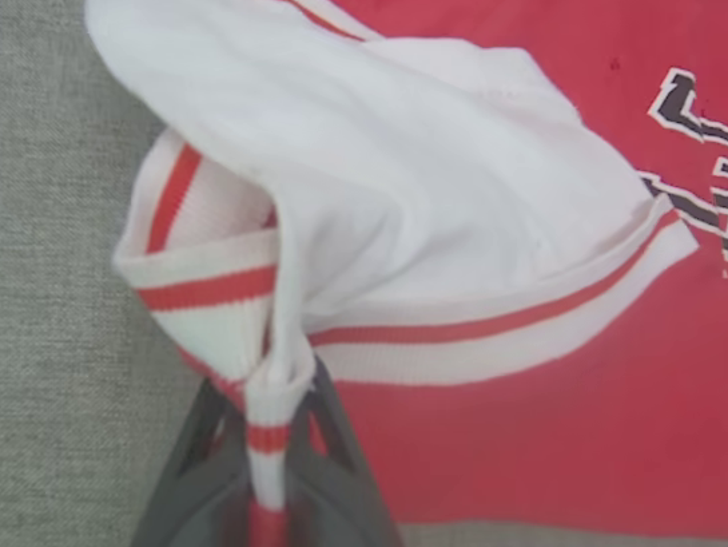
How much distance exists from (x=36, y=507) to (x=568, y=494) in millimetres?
133

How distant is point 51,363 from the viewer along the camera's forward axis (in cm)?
14.6

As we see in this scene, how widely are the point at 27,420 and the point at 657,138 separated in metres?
0.205

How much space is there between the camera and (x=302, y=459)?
0.078 m

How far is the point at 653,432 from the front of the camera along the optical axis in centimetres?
18.6

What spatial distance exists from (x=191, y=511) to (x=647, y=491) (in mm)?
153

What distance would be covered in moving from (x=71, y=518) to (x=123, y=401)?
2.8 centimetres

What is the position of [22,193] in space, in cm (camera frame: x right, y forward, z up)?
(-8.6, 15.8, 2.0)

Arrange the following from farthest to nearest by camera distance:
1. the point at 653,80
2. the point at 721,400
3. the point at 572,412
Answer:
the point at 653,80 > the point at 721,400 > the point at 572,412

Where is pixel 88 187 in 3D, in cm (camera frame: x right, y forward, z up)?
(-7.1, 16.4, 2.2)

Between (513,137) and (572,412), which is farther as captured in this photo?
(572,412)

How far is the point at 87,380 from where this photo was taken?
0.485 feet

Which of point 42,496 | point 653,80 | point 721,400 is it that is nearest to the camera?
point 42,496

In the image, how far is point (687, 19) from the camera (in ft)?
0.803

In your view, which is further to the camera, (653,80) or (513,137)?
(653,80)

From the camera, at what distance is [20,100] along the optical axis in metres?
0.167

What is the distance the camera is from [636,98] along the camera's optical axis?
8.93 inches

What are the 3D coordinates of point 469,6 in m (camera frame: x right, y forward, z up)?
(0.034, 0.224, 0.087)

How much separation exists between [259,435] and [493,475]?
3.93 inches

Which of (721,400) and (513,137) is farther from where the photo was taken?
(721,400)

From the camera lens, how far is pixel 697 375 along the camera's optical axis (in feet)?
0.636

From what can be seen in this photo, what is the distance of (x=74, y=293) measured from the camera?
15.4 centimetres

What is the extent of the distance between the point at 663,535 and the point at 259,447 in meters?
0.159
